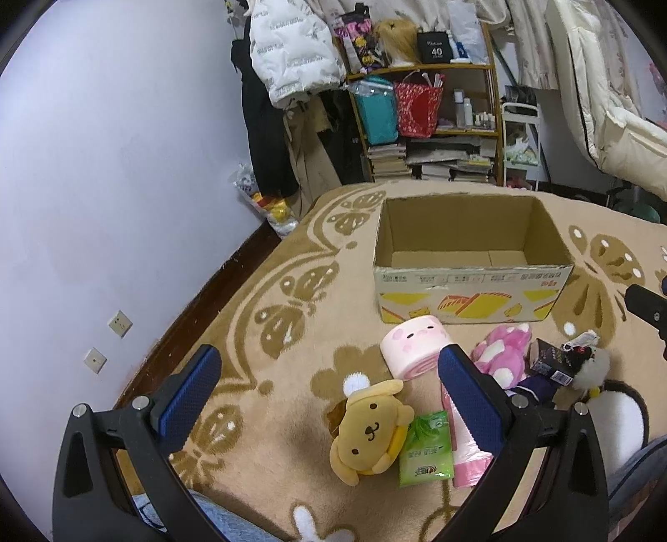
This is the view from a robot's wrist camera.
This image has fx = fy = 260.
Input: Taking point (x=320, y=460) as the closer one, how much farther is point (x=257, y=249) (cm)? Tell me briefly.
Output: 120.5 cm farther.
Input: What's the range from the camera to point (x=275, y=452) (cm)? Answer in a sentence.
Output: It's about 24.1 cm away.
Input: Point (x=409, y=84) or point (x=532, y=375), which one's closer? Answer in a sentence.
Output: The closer one is point (x=532, y=375).
Input: Which is the far one, point (x=452, y=270) or point (x=469, y=220)? Answer in a sentence.
Output: That would be point (x=469, y=220).
Input: How far is point (x=275, y=452) to point (x=409, y=84) (cm)? Tell me briefly.
Output: Roughly 121.5 cm.
Input: Length of the straight line joining point (x=452, y=270) and point (x=257, y=249) (cm)? Tell me briefly.
Output: Roughly 131.4 cm.
